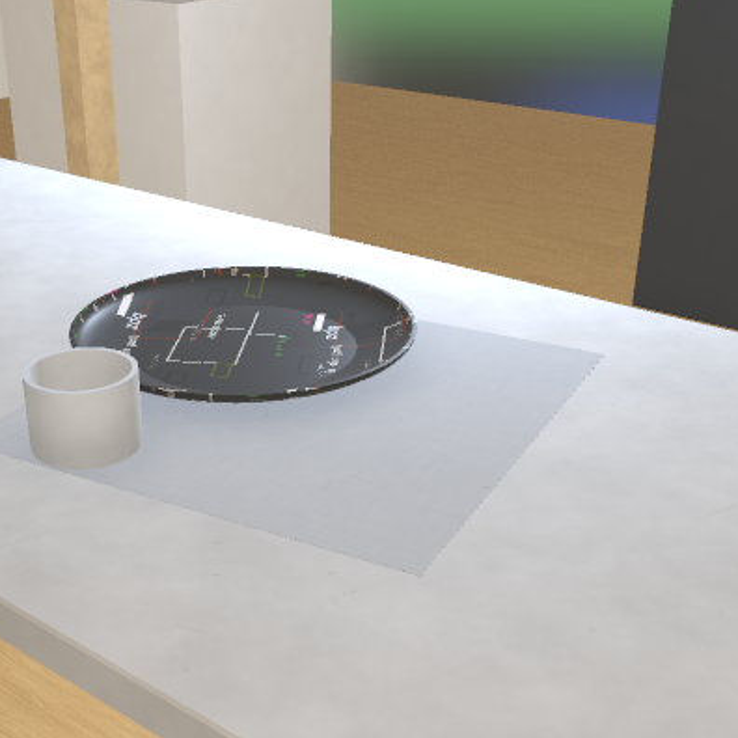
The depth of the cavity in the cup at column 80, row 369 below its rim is 4.9 cm.
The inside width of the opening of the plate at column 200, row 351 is 26.3 cm.
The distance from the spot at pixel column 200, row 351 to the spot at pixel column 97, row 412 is 19.4 cm.
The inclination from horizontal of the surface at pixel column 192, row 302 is 13°.
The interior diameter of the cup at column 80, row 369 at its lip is 6.7 cm.
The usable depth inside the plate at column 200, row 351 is 2.0 cm.
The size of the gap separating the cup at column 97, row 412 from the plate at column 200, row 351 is 1.6 cm.
